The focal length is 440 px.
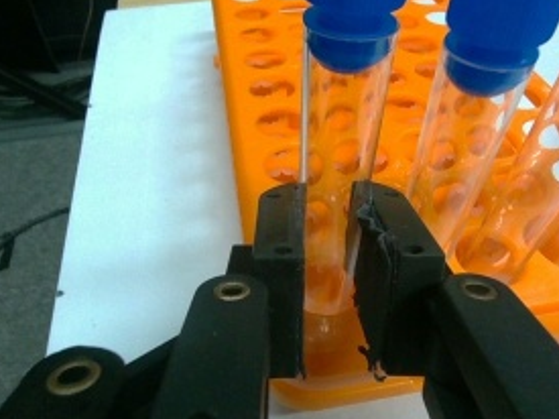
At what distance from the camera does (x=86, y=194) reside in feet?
0.673

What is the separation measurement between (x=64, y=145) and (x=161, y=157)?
1.153m

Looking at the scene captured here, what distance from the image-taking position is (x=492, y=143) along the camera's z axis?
0.076 metres

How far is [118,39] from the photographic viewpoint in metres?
0.303

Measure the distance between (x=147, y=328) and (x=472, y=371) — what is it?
126mm

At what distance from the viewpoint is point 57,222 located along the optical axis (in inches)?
40.96

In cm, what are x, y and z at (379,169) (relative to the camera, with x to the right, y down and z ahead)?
(3.2, -1.3, 14.4)

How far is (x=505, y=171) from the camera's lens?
13.9 cm

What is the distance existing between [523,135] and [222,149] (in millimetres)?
135

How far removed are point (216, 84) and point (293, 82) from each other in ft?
0.327

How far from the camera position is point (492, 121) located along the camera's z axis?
6.6cm

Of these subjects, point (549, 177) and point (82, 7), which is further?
point (82, 7)

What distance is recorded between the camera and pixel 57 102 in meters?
1.230

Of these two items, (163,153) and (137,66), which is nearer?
(163,153)

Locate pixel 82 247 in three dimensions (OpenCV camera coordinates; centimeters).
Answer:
(-8.2, 1.6, 18.5)

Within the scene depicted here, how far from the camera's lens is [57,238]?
1.010 m

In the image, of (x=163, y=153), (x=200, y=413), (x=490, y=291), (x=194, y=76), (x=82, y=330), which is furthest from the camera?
(x=194, y=76)

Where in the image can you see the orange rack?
(283, 86)

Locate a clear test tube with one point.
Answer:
[340,157]

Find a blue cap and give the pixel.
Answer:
(354,13)
